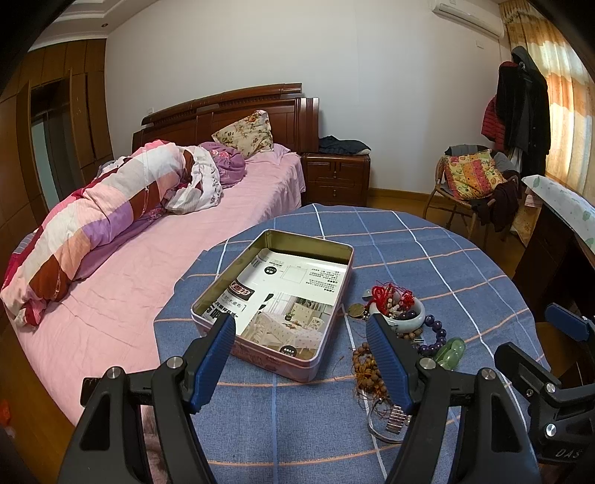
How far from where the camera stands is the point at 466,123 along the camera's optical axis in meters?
1.463

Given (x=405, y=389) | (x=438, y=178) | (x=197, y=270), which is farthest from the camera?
(x=438, y=178)

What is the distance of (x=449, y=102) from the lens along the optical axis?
1398mm

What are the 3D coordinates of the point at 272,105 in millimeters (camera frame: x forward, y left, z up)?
(1568, 227, 1230)

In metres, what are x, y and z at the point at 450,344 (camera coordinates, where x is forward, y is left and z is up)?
(0.185, -0.154, -0.089)

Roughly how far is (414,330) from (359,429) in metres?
0.128

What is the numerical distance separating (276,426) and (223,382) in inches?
2.89

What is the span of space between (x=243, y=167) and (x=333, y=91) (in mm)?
1138

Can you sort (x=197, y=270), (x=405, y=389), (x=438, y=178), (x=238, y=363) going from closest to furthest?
1. (x=405, y=389)
2. (x=238, y=363)
3. (x=197, y=270)
4. (x=438, y=178)

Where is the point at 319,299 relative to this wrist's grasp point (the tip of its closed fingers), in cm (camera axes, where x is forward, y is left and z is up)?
(17.5, -2.6, -2.3)

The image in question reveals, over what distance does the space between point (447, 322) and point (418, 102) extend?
2096 millimetres

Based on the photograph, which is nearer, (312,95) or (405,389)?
(405,389)

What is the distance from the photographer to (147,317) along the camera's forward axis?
446 mm

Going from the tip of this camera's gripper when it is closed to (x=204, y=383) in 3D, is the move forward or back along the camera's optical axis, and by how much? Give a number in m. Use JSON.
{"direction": "back", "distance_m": 0.062}

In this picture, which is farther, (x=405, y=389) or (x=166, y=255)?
(x=166, y=255)

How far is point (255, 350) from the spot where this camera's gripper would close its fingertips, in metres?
0.101

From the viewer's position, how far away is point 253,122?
5.029 ft

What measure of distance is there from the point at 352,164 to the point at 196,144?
137.6cm

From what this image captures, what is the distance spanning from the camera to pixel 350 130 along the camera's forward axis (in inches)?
69.89

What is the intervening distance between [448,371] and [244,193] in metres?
1.100

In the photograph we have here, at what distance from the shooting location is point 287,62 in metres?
1.449

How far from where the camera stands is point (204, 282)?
326 millimetres

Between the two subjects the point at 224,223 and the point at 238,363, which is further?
the point at 224,223

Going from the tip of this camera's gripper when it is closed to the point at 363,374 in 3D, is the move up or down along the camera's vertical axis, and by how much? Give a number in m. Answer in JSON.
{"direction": "down", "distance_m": 0.083}

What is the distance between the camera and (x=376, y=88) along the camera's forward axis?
1.500 meters

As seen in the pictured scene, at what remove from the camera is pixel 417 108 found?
152.8cm

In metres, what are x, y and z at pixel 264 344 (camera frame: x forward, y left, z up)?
(0.247, 0.041, -0.100)
